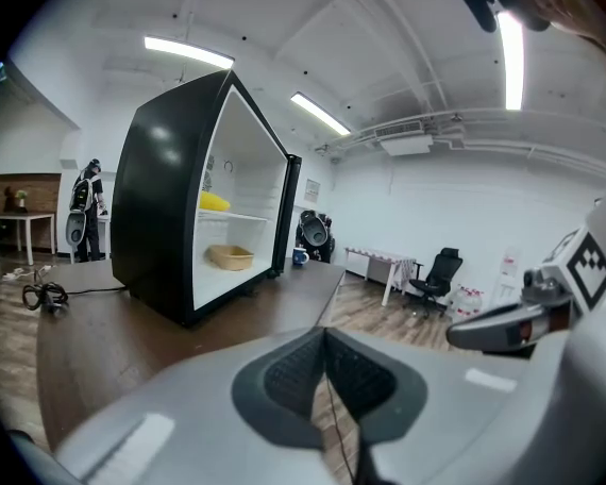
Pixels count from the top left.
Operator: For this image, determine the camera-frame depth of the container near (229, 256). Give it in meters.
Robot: 0.47
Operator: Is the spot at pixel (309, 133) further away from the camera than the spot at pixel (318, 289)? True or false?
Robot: True.
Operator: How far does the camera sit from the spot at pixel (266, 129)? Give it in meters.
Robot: 0.39
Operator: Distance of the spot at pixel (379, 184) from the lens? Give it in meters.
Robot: 3.42
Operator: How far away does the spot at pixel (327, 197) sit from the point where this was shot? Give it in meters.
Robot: 4.54
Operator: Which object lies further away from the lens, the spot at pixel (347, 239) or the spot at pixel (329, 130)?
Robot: spot at pixel (347, 239)
